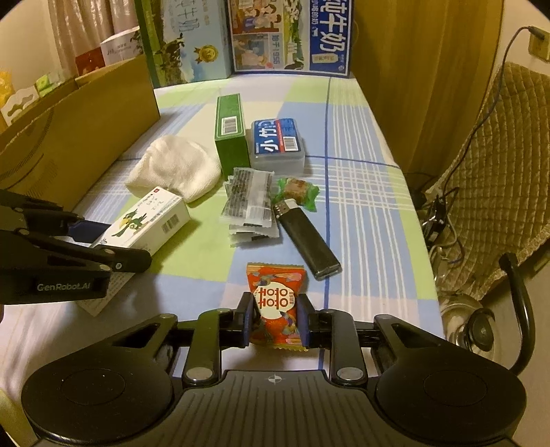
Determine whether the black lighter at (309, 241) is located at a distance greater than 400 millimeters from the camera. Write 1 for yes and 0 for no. 0
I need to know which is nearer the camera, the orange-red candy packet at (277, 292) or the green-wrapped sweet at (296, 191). The closer one is the orange-red candy packet.
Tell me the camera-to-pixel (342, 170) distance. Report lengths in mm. I'd say 277 millimeters.
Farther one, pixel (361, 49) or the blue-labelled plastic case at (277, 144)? Pixel (361, 49), I'd say.
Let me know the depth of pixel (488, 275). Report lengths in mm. Close to 458 millimeters.
